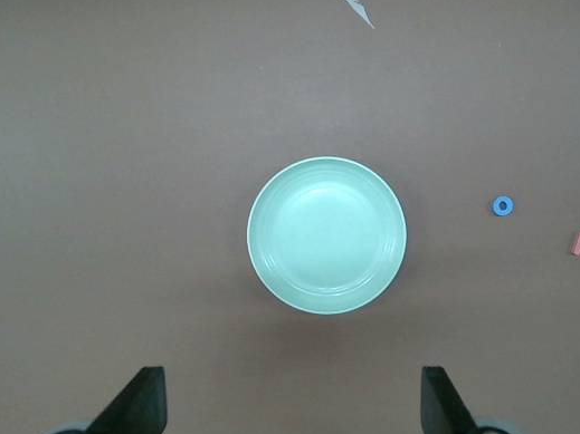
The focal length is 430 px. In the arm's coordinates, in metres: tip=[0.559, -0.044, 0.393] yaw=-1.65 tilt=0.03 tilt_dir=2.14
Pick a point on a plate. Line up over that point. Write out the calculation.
Plate: at (326, 221)
Where the gripper would land: (322, 227)
Gap right in the image ≈ 0.005 m
Gap up in the image ≈ 0.007 m
Image right, in the arm's axes = (cos(yaw), sin(yaw)) = (cos(-1.65), sin(-1.65)) = (-0.079, -0.997)
Image up, in the arm's axes = (-sin(yaw), cos(yaw)) = (0.997, -0.079)
Move = gap right × image right + gap up × image up = 0.005 × (-0.079, -0.997) + 0.007 × (0.997, -0.079) = (0.007, -0.006) m
Goal = tip + move = (0.559, -0.044) + (0.007, -0.006) = (0.566, -0.050) m
Distance to move = √(0.007² + (-0.006)²) = 0.009 m
Lined up before the move (within 0.02 m)? 0.009 < 0.02, so yes
